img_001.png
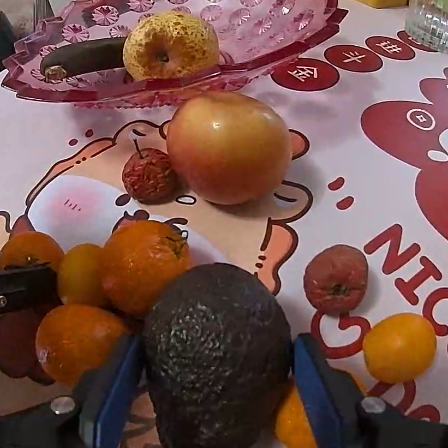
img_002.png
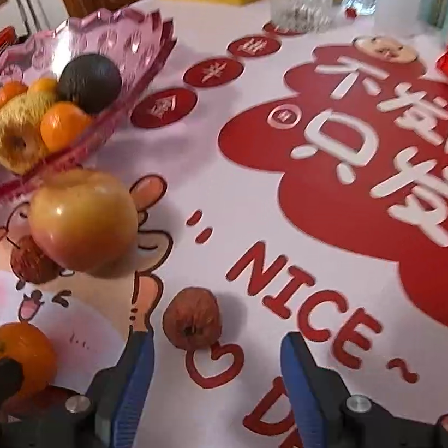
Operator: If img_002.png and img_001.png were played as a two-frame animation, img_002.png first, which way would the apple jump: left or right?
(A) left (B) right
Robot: B
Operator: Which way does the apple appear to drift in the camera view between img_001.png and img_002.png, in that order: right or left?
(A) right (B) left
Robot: B
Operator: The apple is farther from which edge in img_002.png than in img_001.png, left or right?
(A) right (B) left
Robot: A
